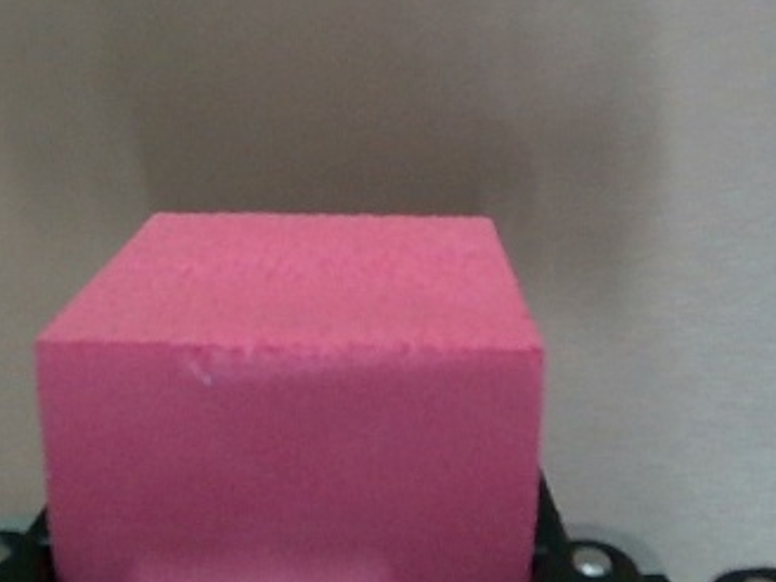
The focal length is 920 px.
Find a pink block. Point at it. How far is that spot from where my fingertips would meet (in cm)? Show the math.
Where the fingertips would meet: pixel (316, 501), depth ≈ 16.4 cm
Pink block: pixel (289, 403), depth ≈ 10.6 cm
Ahead = object depth − fingertip depth = 10.6 − 16.4 = -5.8 cm
Right of the fingertips ≈ 0.1 cm
Down from the fingertips ≈ -3.3 cm
Distance = √(ahead² + right² + down²) = √((-5.8)² + 0.1² + (-3.3)²) = 6.7 cm
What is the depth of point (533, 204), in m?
0.187
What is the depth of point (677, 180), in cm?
17.9
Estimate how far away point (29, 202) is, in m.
0.214
